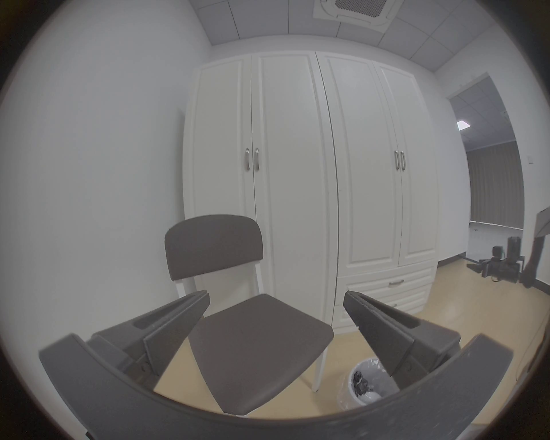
### For the log: distance between point 298,275 and point 178,288? Report lengths in inches. Roughly is fine.
21

### Please tell me the depth of point 301,202 as seen from the camera. Report lengths in inches. Roughly is fine.
27

### Point 390,155 vs point 338,315, which is nearer the lens?
point 390,155

### In terms of distance to the camera, which is greater: point 298,275 or point 178,288?
point 298,275

### Find the depth of point 196,161. Report lengths in inches. Roughly is fine.
27

### Point 302,263 is how far from the camera? Report lengths in inches. Roughly is fine.
28

